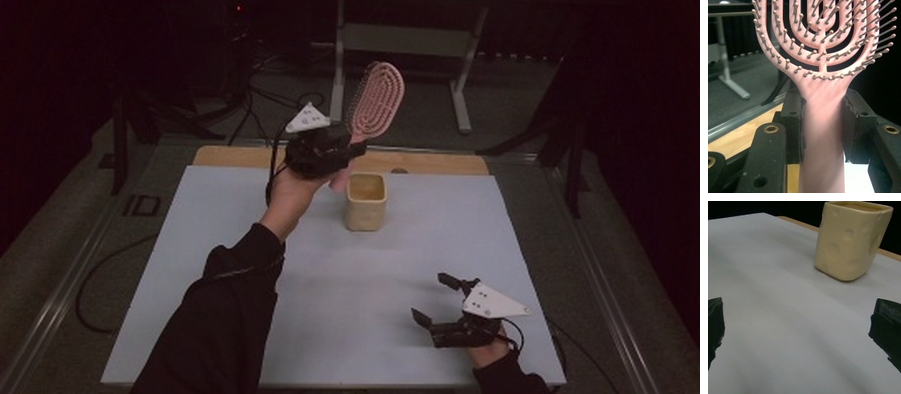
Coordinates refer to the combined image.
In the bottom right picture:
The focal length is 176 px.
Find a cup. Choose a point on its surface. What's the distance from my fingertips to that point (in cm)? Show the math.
Where the fingertips would meet: pixel (793, 307), depth ≈ 11.2 cm
Cup: pixel (851, 239), depth ≈ 24.9 cm
Ahead = object depth − fingertip depth = 24.9 − 11.2 = 13.7 cm
Right of the fingertips ≈ 9.4 cm
Down from the fingertips ≈ -9.0 cm
Total distance = √(ahead² + right² + down²) = √(13.7² + 9.4² + (-9.0)²) = 18.9 cm
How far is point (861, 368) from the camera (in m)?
0.169
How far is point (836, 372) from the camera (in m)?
0.164
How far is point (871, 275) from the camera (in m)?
0.320
